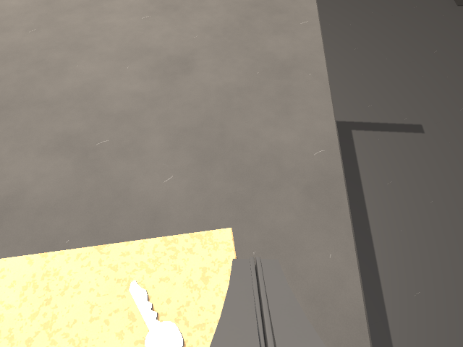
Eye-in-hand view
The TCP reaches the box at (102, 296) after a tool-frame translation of 8.4 cm left, 5.1 cm down and 4.8 cm forward.
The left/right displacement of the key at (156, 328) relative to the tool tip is 4.9 cm left.
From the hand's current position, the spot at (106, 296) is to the left.
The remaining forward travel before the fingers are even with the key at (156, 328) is 3.2 cm.
